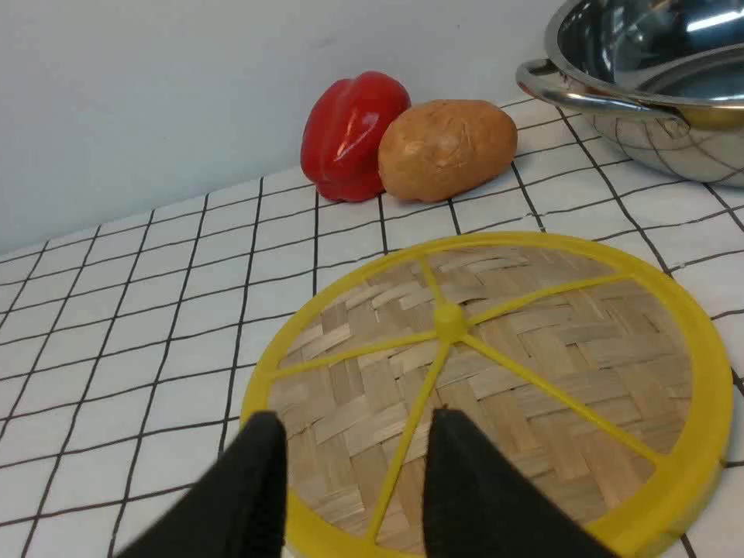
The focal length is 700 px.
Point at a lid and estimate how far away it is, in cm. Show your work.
Location: (484, 372)
Edge pixels: (244, 394), (732, 394)
Apparent size = 732 - 244 = 488 px
Real size ≈ 21.7 cm
Depth = focal length · real size / apparent size = 700 · 21.7 / 488 = 31.1 cm
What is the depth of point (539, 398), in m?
0.28
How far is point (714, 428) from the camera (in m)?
0.26
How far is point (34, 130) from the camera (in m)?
0.53
